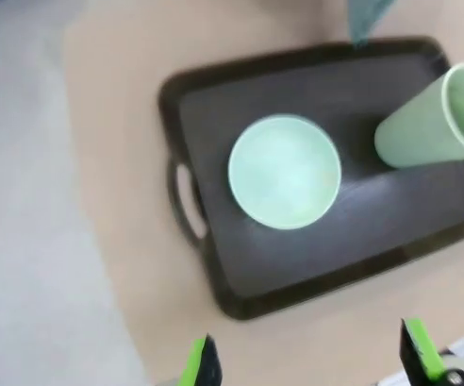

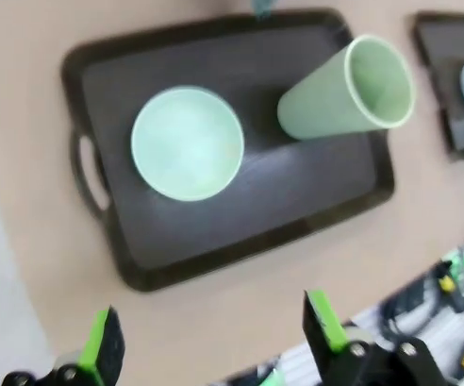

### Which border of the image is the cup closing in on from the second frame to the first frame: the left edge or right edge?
right edge

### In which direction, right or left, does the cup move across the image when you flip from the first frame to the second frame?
left

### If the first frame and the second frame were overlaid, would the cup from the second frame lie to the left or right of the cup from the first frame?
left

